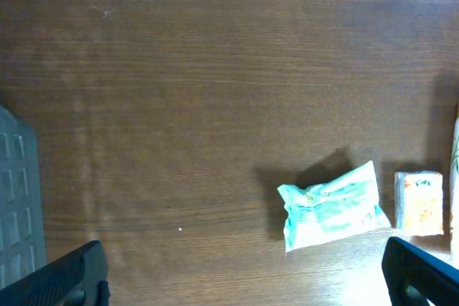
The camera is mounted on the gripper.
The horizontal offset in the image from the tool tip to the grey crate located at (7, 236) is 199 millimeters left.
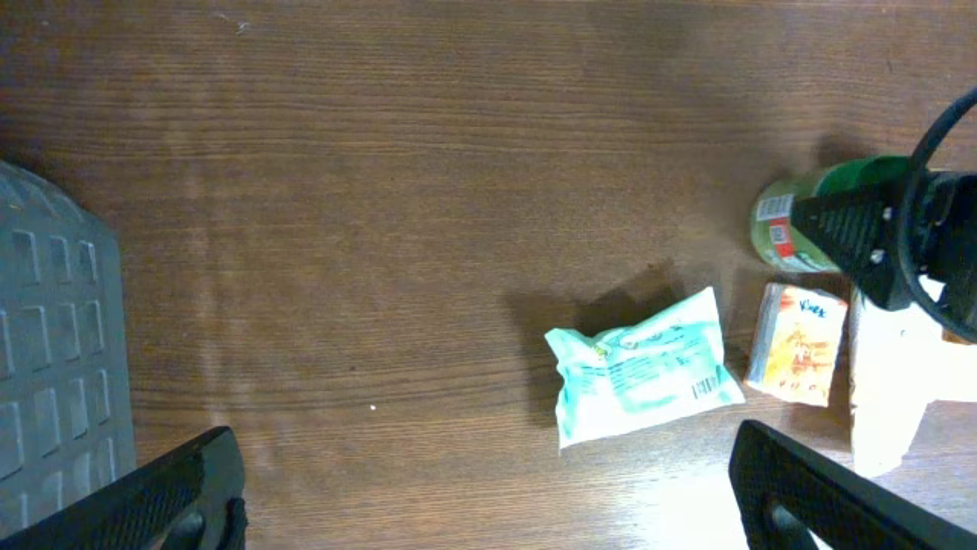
The horizontal offset in the image from the tool tip to the green round container located at (785, 249) is 196 millimeters right.
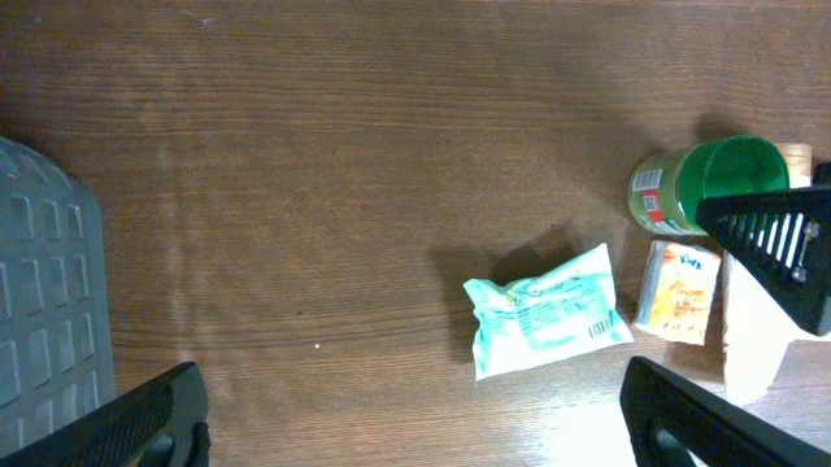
The horizontal offset in the image from the tool tip to the green round container located at (734, 166) is 212 millimeters right.
